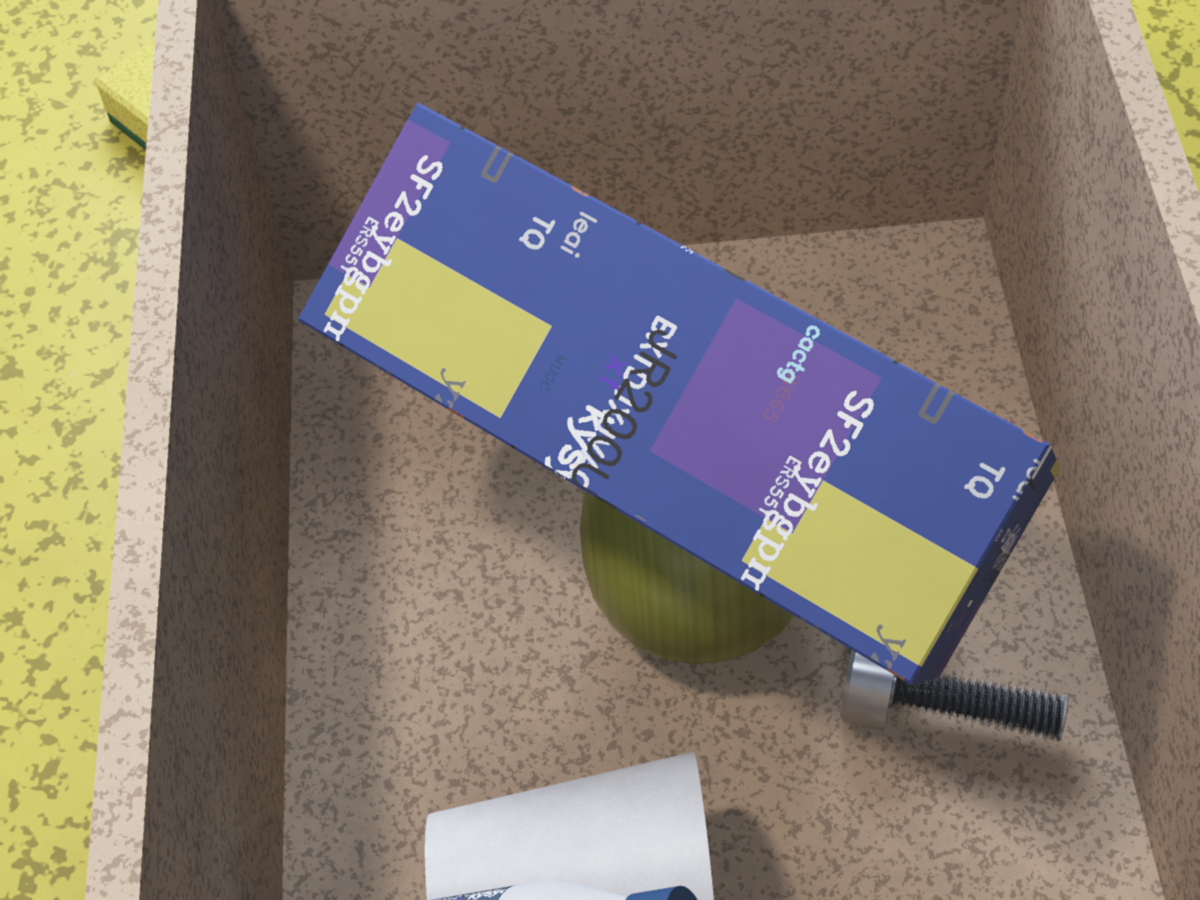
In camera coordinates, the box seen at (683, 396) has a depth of 50.3 centimeters.
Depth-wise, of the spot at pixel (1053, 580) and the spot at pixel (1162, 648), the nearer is the spot at pixel (1162, 648).
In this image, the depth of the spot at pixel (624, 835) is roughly 52.9 centimeters.
